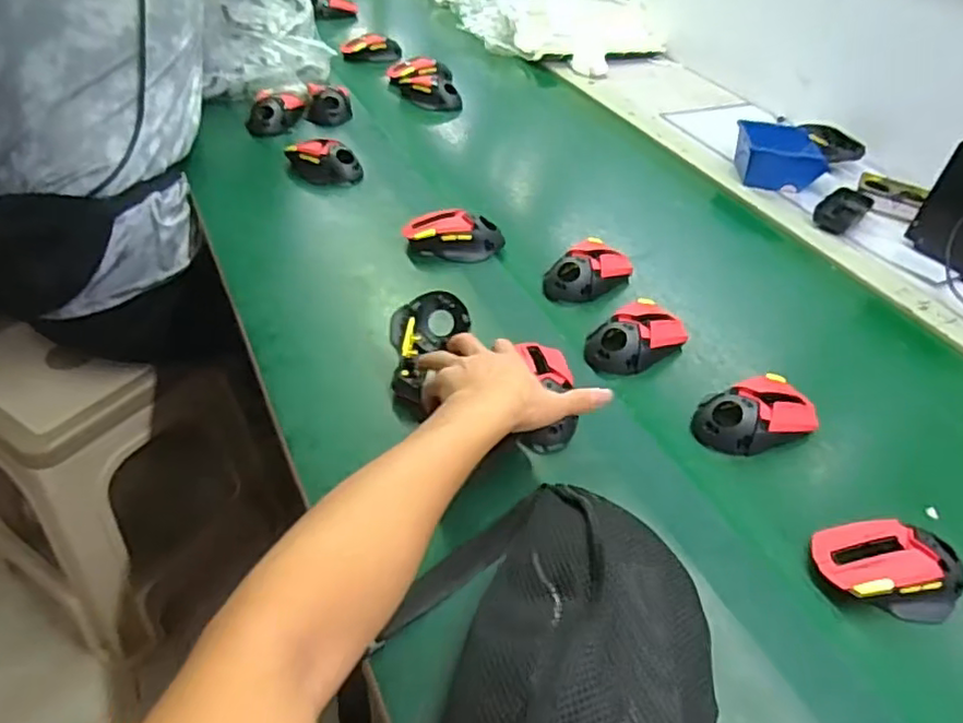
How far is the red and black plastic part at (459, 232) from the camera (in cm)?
80.4
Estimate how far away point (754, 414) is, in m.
0.610
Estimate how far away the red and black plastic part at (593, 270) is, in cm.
78.4
